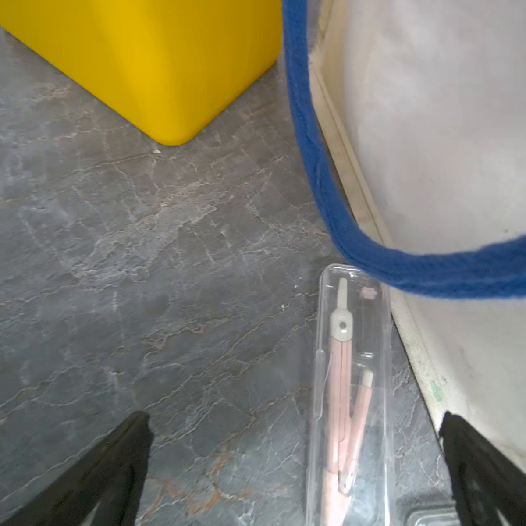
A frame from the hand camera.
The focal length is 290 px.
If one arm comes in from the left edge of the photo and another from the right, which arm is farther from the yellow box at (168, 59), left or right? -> right
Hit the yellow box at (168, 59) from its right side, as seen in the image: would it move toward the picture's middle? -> no
